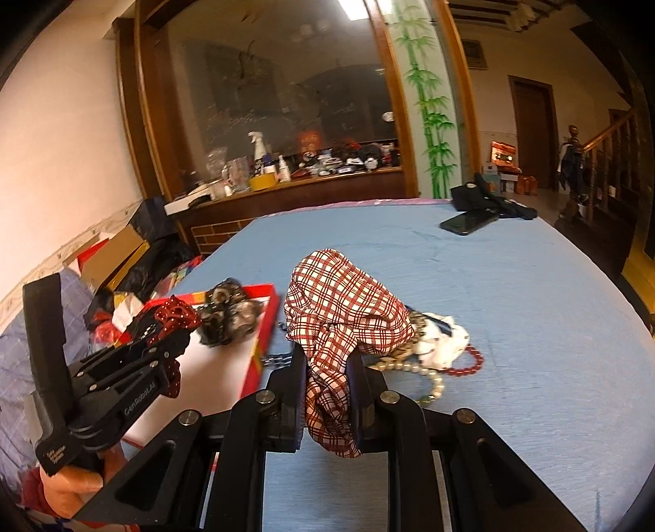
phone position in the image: (467,223)
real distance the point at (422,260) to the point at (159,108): 155.4 centimetres
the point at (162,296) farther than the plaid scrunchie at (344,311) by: 88.7 centimetres
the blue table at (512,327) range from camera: 23.4 centimetres
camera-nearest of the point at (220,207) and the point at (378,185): The point at (378,185)
